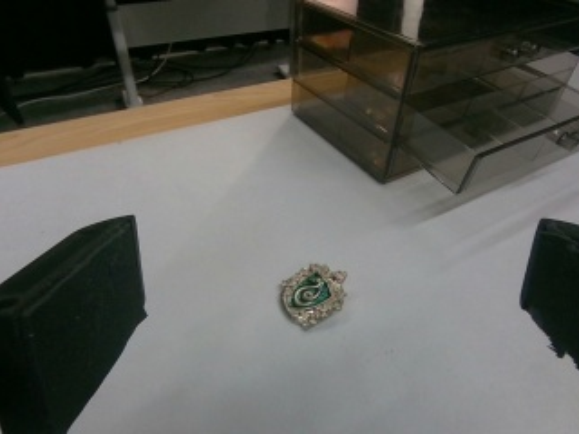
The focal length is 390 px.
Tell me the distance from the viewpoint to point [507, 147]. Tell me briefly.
In camera coordinates, point [507, 147] has a depth of 24.1 cm.
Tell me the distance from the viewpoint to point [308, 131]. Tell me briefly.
In camera coordinates, point [308, 131] has a depth of 36.2 cm.
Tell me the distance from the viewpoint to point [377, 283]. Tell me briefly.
In camera coordinates, point [377, 283] has a depth of 24.2 cm.
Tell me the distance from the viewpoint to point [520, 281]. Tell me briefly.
In camera coordinates, point [520, 281] has a depth of 24.5 cm.
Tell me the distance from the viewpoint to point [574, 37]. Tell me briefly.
In camera coordinates, point [574, 37] has a depth of 33.5 cm.
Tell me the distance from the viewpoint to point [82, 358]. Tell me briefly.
In camera coordinates, point [82, 358] has a depth of 6.8 cm.
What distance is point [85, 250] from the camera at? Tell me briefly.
From the lens, point [85, 250] is about 7.2 cm away.
